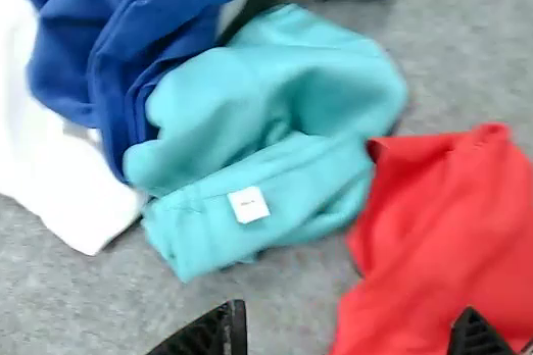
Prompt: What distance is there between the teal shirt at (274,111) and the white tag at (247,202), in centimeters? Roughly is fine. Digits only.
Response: 6

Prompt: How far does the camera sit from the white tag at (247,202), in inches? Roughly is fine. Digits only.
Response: 10

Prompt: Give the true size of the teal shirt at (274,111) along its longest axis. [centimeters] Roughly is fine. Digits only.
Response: 18

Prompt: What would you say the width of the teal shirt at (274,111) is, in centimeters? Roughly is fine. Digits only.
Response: 12

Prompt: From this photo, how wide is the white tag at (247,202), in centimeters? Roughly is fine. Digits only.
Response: 2

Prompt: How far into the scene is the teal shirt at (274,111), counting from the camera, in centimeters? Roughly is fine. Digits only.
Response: 27

